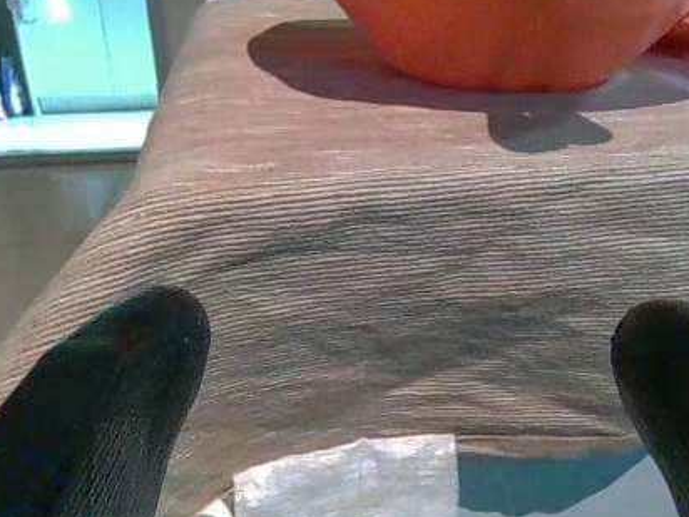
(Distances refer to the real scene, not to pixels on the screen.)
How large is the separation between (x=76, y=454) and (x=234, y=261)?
0.336 ft

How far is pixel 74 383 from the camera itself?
0.072 m

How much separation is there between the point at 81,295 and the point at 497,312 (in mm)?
108

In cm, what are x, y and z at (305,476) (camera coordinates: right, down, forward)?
(-1.2, 6.7, 20.6)

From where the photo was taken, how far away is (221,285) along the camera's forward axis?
166 millimetres

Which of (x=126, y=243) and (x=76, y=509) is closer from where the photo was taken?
(x=76, y=509)

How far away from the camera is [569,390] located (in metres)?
0.204

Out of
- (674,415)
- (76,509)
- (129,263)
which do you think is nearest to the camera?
(76,509)

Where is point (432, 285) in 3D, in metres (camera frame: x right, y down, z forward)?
(0.024, 0.007, 0.180)

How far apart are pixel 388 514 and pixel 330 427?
39 millimetres

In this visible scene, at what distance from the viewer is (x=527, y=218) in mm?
175

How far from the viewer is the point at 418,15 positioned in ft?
0.721

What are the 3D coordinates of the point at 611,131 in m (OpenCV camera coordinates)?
(0.080, -0.038, 0.201)

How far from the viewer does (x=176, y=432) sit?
95 mm

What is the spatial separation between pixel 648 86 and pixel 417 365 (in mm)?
144

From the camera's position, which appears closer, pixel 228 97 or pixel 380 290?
pixel 380 290

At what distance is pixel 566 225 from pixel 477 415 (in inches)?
2.71

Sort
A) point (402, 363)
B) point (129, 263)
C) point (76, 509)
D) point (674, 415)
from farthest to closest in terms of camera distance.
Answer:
point (402, 363)
point (129, 263)
point (674, 415)
point (76, 509)

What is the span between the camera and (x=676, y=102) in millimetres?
229

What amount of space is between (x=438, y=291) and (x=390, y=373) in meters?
0.030

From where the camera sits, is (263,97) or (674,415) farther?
(263,97)

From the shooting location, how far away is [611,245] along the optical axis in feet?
0.591

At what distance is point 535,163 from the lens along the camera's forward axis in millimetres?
178
